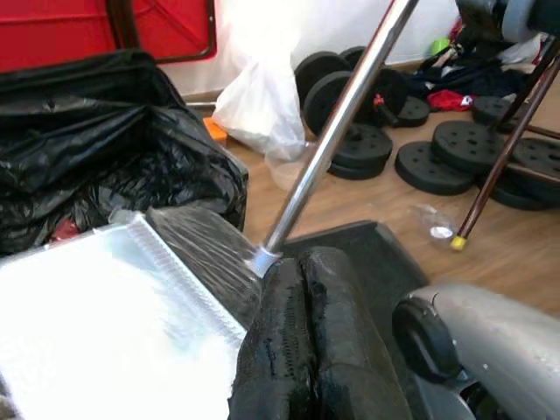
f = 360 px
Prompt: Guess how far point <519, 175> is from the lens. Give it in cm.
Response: 89.1 cm.

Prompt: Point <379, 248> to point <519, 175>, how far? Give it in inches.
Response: 17.0 in.

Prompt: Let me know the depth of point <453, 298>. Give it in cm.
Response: 34.6 cm.

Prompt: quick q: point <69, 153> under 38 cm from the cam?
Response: No.

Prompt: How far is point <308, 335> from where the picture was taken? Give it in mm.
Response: 64 mm.

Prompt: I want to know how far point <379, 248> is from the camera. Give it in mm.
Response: 785 mm.

